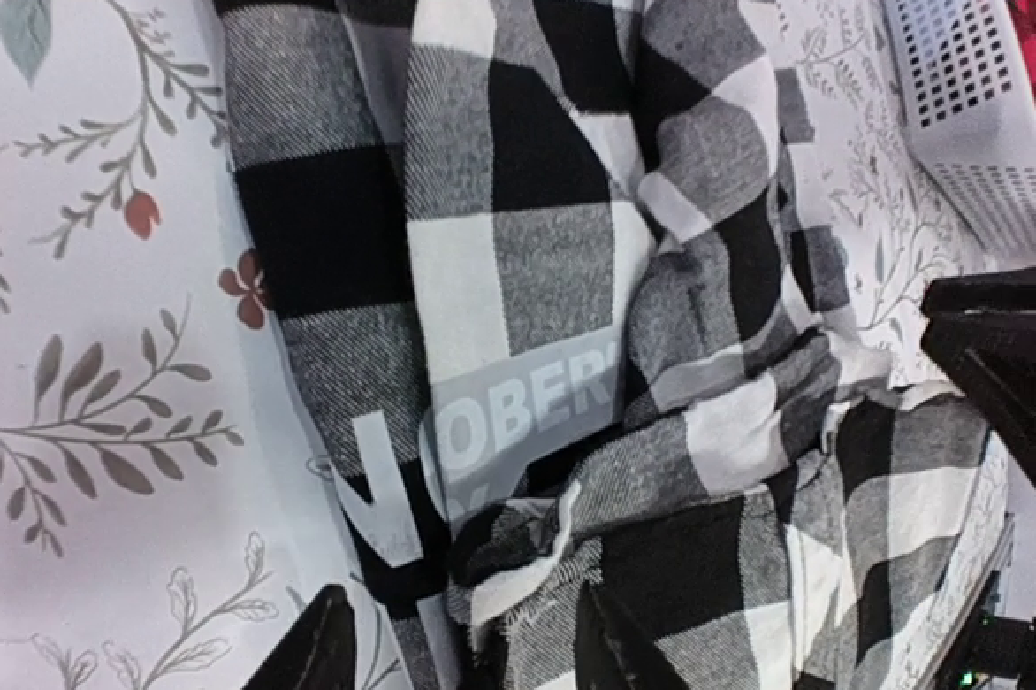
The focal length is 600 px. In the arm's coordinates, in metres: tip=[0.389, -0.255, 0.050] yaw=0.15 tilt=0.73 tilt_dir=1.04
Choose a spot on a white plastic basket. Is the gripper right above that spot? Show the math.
White plastic basket: at (962, 75)
Going straight down, the gripper lands at: (395, 560)
Error right in the picture ~ 0.363 m
Error up in the picture ~ 0.216 m
Picture right, in the arm's axes = (cos(yaw), sin(yaw)) = (cos(0.15), sin(0.15)) = (0.989, 0.149)
Picture up, in the arm's axes = (-sin(yaw), cos(yaw)) = (-0.149, 0.989)
Move = error right * picture right + error up * picture up = 0.363 * (0.989, 0.149) + 0.216 * (-0.149, 0.989) = (0.327, 0.268) m
Goal = tip + move = (0.389, -0.255) + (0.327, 0.268) = (0.716, 0.013) m
Length of the move = sqrt(0.327**2 + 0.268**2) = 0.423 m
Lined up (within 0.02 m)? 0.423 >= 0.02, so no
